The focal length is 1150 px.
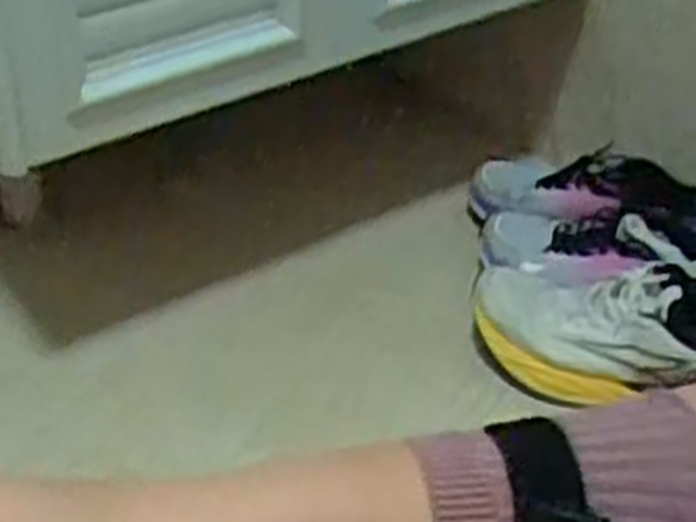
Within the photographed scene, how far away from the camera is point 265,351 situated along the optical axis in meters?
1.188

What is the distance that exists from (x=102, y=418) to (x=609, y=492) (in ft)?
2.946

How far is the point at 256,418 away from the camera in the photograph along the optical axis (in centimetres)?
120.1

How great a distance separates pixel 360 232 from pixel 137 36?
0.384m

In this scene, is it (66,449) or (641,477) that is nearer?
(641,477)

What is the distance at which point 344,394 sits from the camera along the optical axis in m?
1.202

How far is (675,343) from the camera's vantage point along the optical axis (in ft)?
3.305

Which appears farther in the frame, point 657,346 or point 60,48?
point 657,346

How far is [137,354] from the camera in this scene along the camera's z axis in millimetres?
1168

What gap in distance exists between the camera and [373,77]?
1.137 metres

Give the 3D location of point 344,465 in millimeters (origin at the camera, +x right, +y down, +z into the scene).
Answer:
(-1, 59, 331)

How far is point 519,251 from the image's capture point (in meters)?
1.160

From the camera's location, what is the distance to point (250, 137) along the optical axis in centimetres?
111.4

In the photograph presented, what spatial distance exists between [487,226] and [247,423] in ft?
1.072

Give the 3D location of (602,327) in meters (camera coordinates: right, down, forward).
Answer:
(0.222, 0.058, 1.039)

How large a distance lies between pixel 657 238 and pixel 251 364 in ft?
1.373

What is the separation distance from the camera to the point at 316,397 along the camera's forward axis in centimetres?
120.2

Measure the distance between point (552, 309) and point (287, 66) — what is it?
32.8 centimetres

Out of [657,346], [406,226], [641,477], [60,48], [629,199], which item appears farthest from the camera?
[406,226]

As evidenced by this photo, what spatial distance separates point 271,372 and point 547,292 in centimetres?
29.7

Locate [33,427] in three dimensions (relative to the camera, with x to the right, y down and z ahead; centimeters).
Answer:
(-31.6, 16.8, 113.1)

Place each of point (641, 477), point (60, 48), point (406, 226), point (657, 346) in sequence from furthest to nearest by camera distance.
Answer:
point (406, 226) > point (657, 346) > point (60, 48) > point (641, 477)

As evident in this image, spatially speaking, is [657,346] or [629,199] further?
[629,199]
